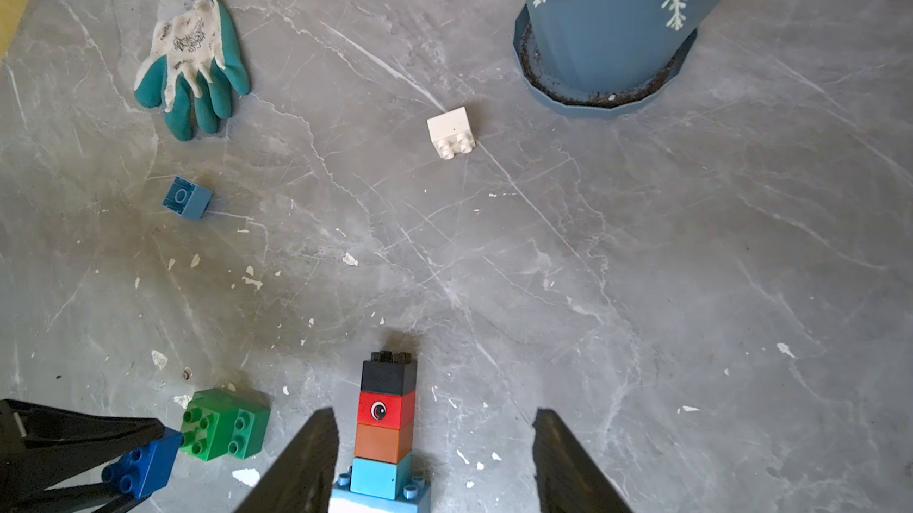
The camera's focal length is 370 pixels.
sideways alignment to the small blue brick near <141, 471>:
Left 0.166 m.
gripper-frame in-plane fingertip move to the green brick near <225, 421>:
Left 0.155 m; down 0.163 m.
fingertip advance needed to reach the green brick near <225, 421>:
0.122 m.
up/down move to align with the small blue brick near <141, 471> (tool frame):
Down 0.126 m.
